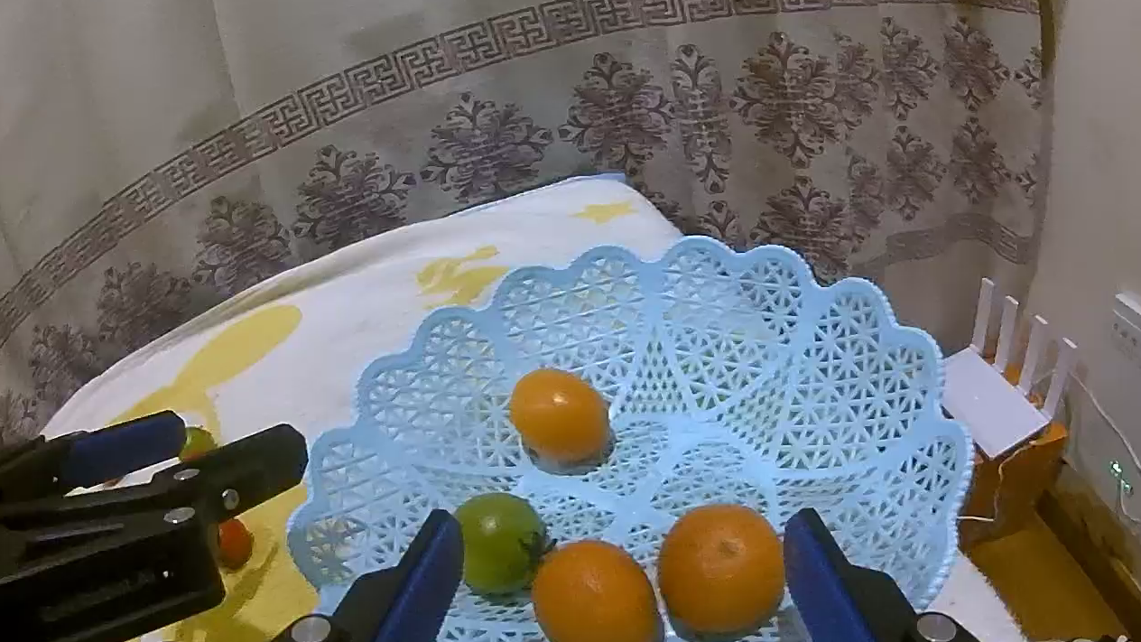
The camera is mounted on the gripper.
[request] Determine if the small orange fruit at (561,418) sits right or left of the blue basket at (757,386) in the picture.
[reply] Left.
[request] In the frame, is the blue basket at (757,386) to the right or to the left of the green fruit at (506,541)?
[reply] Right.
[request] From this view, does the small orange fruit at (561,418) appear narrower than 7 cm? Return a boolean.
[reply] True
[request] In the image, to move the blue basket at (757,386) to the green fruit at (506,541), is the direction down or up?
[reply] Down.
[request] Which way, up or down in the image, would the green fruit at (506,541) have to slide to end up at the small orange fruit at (561,418)?
[reply] Up.
